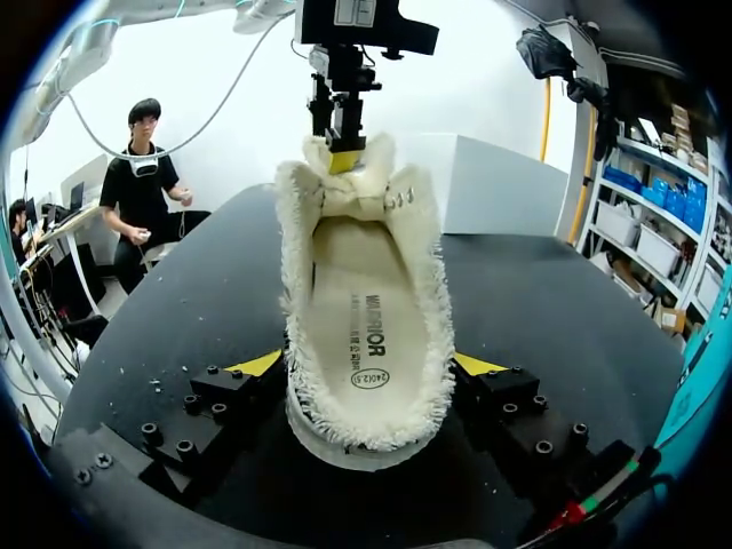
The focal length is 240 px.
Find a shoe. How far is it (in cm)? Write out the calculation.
Position in the image: (370, 351)
Opposite edges: (284, 306), (448, 299)
Size in the image = sqrt((448 - 284)^2 + (306 - 299)^2) = 164 px
Physical size: about 7.2 cm
Distance = focal length * physical size / size in the image = 240 * 7.2 / 164 = 10.5 cm
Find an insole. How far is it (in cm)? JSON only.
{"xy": [364, 325], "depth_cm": 13.2}
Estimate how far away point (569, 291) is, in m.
0.216
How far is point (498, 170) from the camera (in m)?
0.291
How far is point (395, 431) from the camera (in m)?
0.068
